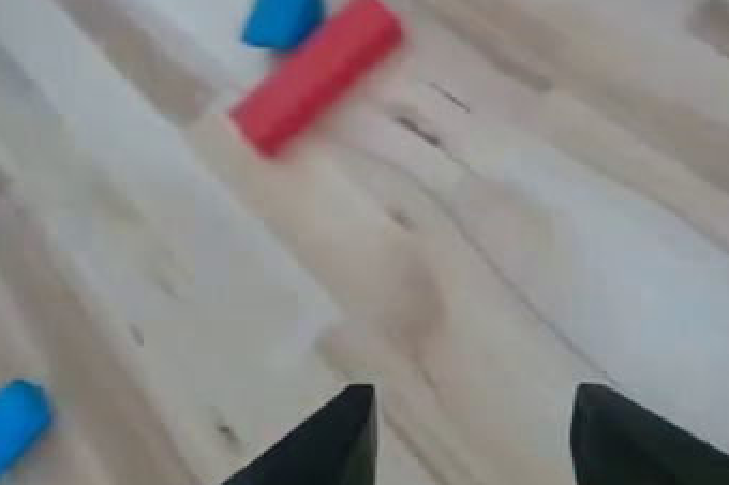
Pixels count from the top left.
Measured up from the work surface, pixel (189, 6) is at 0.0 cm.
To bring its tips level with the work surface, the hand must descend 14.5 cm.
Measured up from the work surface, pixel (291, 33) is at 1.8 cm.
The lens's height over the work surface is 25.1 cm.
